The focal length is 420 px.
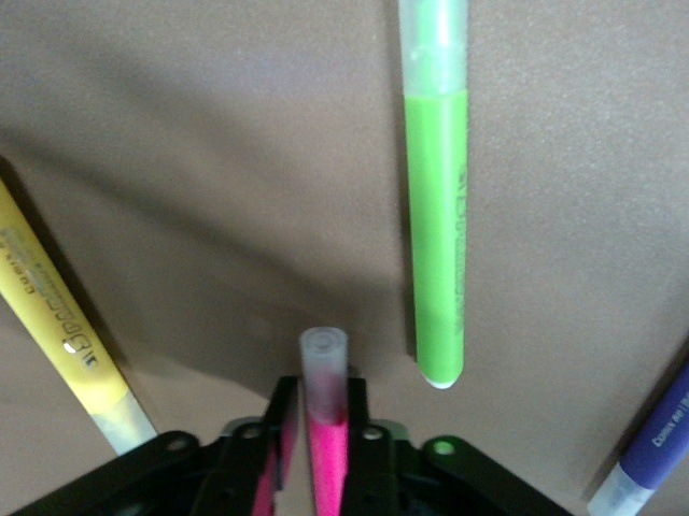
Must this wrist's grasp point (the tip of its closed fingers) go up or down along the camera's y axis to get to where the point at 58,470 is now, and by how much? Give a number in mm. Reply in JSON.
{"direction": "down", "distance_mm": 32}

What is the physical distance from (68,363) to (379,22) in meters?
0.141

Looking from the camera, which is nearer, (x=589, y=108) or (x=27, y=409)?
(x=589, y=108)

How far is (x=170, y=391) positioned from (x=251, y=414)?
0.032 m

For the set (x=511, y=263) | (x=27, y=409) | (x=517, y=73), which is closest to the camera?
(x=517, y=73)

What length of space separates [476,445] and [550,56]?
0.149m

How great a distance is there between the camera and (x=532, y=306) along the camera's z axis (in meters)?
0.138

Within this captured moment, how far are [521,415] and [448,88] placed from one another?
13.2cm

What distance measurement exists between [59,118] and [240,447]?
3.92 inches

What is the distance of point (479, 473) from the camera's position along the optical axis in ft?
0.328

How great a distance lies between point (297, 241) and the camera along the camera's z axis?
12.7cm

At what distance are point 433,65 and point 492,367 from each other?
0.353 ft

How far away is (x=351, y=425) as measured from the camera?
0.127 meters

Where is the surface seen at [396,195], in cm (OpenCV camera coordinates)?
(1.4, -1.9, 11.9)

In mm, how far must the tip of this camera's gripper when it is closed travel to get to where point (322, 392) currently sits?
28

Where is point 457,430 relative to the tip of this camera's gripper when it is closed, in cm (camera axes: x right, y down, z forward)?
(5.5, 0.7, 0.7)

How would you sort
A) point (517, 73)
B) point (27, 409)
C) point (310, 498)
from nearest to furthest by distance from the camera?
point (517, 73) → point (27, 409) → point (310, 498)

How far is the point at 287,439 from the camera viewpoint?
0.458 feet

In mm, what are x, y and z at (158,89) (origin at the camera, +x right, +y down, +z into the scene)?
(-48, -44, 105)

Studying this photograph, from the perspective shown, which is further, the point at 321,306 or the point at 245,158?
the point at 321,306

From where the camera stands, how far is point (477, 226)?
12.3 centimetres

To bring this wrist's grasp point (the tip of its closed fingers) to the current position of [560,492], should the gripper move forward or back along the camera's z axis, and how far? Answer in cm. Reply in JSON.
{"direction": "forward", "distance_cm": 3.0}

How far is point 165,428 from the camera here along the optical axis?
17.2cm

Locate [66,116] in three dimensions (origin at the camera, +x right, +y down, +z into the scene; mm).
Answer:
(-74, -38, 109)

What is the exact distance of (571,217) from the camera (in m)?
0.121

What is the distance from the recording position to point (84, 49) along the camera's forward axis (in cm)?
10.1

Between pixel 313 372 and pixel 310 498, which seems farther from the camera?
pixel 310 498
